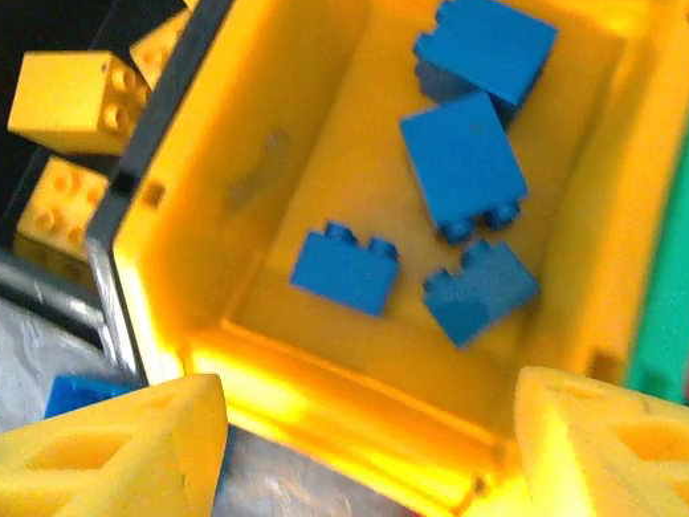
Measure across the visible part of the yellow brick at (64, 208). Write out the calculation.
Actual size: about 3.2 cm
Edges: (50, 245), (81, 168)
Apparent size = sqrt((81 - 50)^2 + (245 - 168)^2) = 83 px
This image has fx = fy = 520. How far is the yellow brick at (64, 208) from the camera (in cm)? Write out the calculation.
Depth = focal length * actual size / apparent size = 520 * 3.2 / 83 = 20.0 cm
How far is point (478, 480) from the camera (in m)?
0.137
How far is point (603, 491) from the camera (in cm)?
6.1
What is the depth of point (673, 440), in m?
0.070
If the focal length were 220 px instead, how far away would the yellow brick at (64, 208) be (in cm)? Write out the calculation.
Depth = focal length * actual size / apparent size = 220 * 3.2 / 83 = 8.5 cm
